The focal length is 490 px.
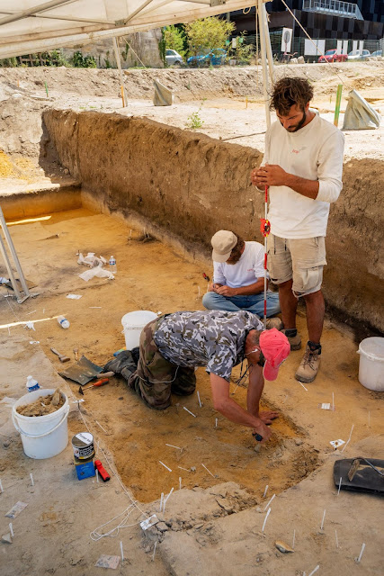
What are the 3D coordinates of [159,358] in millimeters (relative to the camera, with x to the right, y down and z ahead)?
(-228, 498, 3490)

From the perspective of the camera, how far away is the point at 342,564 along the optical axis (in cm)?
231

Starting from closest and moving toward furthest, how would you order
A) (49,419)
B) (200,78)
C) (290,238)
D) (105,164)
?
1. (49,419)
2. (290,238)
3. (105,164)
4. (200,78)

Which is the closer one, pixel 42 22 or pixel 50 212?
pixel 42 22

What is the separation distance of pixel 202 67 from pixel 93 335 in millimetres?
19371

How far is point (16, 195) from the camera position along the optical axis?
9000 mm

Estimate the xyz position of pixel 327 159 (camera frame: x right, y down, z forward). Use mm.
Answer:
(976, -921, 3555)

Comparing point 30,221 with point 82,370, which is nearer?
point 82,370

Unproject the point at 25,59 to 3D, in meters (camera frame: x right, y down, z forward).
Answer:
(-5.84, -8.01, 17.38)

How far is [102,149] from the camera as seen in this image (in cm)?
865

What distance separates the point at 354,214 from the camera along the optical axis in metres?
4.37

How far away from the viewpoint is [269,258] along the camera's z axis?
4242 millimetres

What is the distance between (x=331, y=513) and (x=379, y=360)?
1.50 m

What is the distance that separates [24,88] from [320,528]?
1341 centimetres

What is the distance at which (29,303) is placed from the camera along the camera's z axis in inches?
226

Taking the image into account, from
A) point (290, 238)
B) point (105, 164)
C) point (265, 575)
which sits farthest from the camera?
point (105, 164)

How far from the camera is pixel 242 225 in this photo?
5680mm

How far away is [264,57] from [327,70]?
690 inches

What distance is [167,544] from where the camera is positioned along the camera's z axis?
2.39 metres

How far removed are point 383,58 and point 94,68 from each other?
14.7 m

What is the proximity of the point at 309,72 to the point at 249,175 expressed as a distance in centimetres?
1644

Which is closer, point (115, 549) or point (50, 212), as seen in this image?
point (115, 549)

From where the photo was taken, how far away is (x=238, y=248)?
421cm
